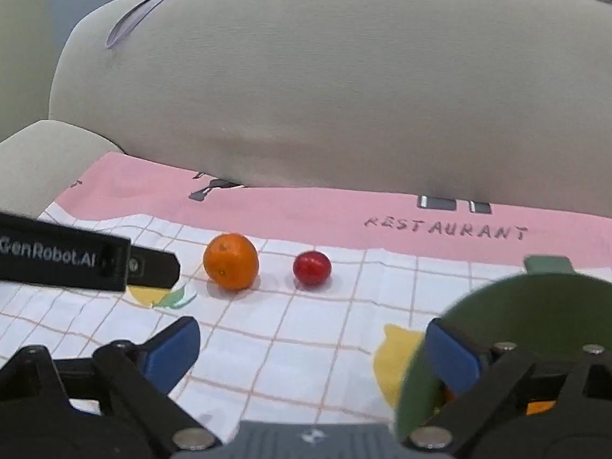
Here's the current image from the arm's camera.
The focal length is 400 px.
If the robot picked up the red fruit at 312,268, it would carry it to the green bowl at 590,311 by moving it to the right in the frame.
the red fruit at 312,268 is the destination; in depth from the camera, the green bowl at 590,311 goes farther
